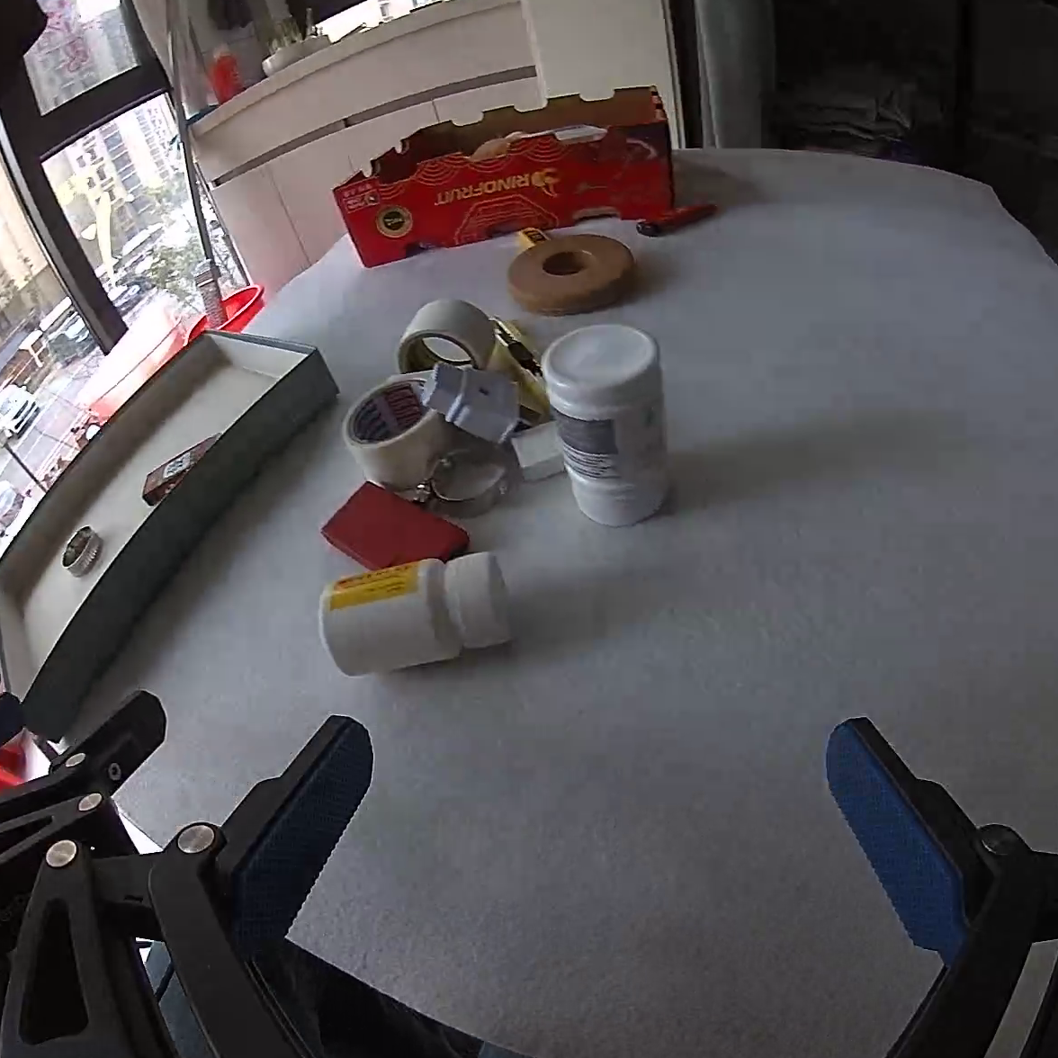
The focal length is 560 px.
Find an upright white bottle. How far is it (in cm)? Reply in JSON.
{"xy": [614, 424], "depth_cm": 17.3}
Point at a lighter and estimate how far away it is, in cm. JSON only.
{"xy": [679, 214], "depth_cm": 37.5}
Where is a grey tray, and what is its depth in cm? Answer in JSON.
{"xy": [144, 559], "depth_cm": 22.3}
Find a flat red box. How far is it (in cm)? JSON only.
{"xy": [393, 527], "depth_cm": 22.1}
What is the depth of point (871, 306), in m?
0.288
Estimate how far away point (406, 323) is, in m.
0.348
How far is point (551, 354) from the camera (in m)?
0.175
